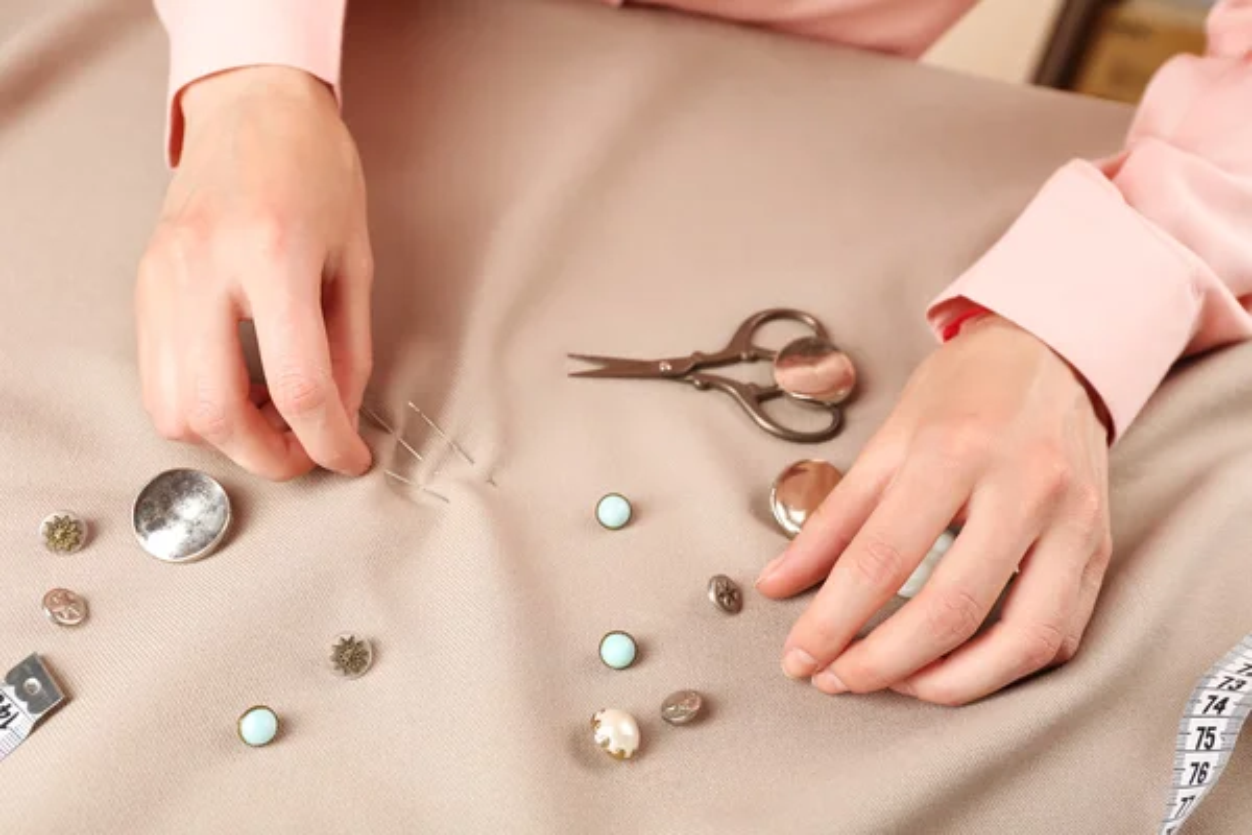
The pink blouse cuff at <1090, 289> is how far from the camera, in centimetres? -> approximately 51.8cm
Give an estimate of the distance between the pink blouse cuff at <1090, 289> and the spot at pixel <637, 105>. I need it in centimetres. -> approximately 17.7cm
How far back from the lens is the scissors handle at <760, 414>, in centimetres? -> approximately 52.8cm
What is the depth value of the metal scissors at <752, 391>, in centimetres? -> approximately 53.2cm
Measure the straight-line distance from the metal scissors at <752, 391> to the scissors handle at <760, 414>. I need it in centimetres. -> approximately 0.9cm
